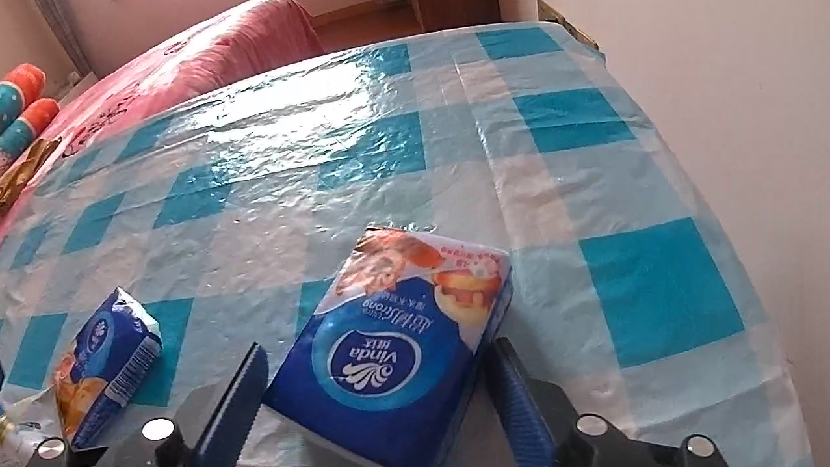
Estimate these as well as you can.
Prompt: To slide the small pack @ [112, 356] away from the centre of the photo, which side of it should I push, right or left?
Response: Right

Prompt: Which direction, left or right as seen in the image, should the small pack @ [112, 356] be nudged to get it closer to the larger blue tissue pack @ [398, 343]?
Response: Right

